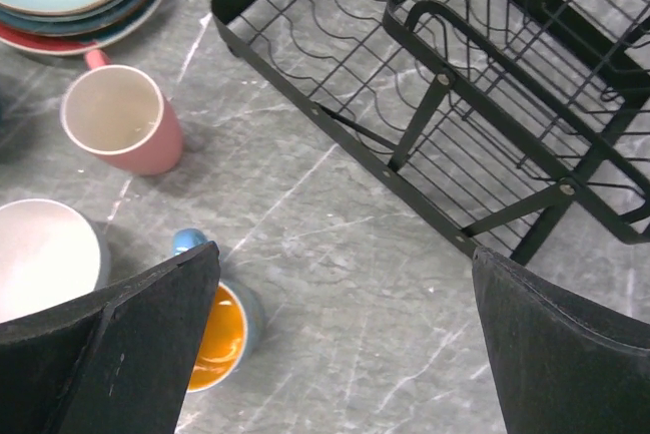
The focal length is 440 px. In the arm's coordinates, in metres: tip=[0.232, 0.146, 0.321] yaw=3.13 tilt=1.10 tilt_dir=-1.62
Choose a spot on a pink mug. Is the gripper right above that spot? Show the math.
Pink mug: pixel (116, 112)
Going straight down, the gripper lands at: (331, 285)
Gap right in the picture ≈ -0.211 m
Gap up in the picture ≈ 0.158 m
Picture right, in the arm's axes = (cos(yaw), sin(yaw)) = (cos(3.13), sin(3.13)) = (-1.000, 0.012)
Picture up, in the arm's axes = (-sin(yaw), cos(yaw)) = (-0.012, -1.000)
Move = gap right × picture right + gap up × picture up = -0.211 × (-1.000, 0.012) + 0.158 × (-0.012, -1.000) = (0.209, -0.161) m
Target = tip + move = (0.232, 0.146) + (0.209, -0.161) = (0.441, -0.015) m
Distance to move = √(0.209² + (-0.161)²) = 0.264 m
Lined up (within 0.02 m)? 0.264 ≥ 0.02, so no
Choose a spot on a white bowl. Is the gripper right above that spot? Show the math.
White bowl: pixel (31, 260)
Going straight down, the gripper lands at: (331, 285)
Gap right in the picture ≈ -0.280 m
Gap up in the picture ≈ 0.018 m
Picture right, in the arm's axes = (cos(yaw), sin(yaw)) = (cos(3.13), sin(3.13)) = (-1.000, 0.012)
Picture up, in the arm's axes = (-sin(yaw), cos(yaw)) = (-0.012, -1.000)
Move = gap right × picture right + gap up × picture up = -0.280 × (-1.000, 0.012) + 0.018 × (-0.012, -1.000) = (0.280, -0.021) m
Target = tip + move = (0.232, 0.146) + (0.280, -0.021) = (0.512, 0.125) m
Distance to move = √(0.280² + (-0.021)²) = 0.281 m
Lined up (within 0.02 m)? 0.281 ≥ 0.02, so no
